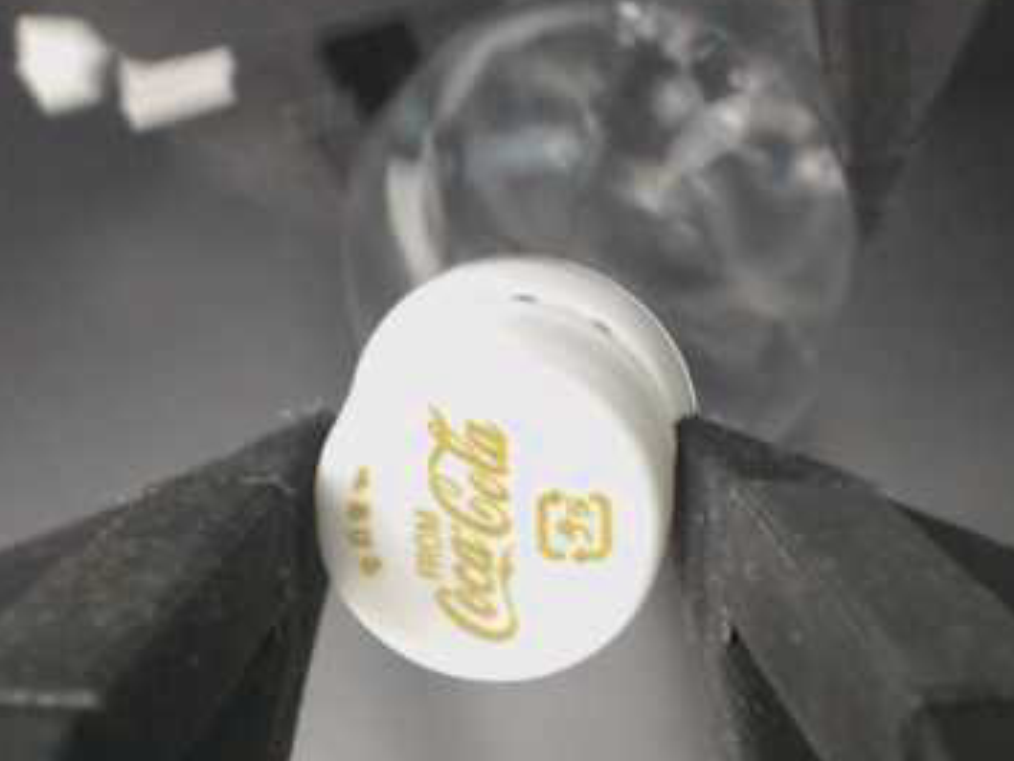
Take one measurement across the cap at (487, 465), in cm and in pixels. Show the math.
True size ≈ 2.9 cm
Edges: (327, 436), (671, 500)
Size in pixels = √((671 - 327)² + (500 - 436)²) = 350 px
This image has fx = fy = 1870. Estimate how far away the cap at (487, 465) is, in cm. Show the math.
Distance = focal length · true size / size in pixels = 1870 · 2.9 / 350 = 15.5 cm
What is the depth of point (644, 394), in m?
0.159
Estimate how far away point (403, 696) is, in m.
0.391
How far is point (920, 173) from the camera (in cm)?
33.1
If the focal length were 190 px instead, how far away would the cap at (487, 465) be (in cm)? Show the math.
Distance = focal length · true size / size in pixels = 190 · 2.9 / 350 = 1.6 cm
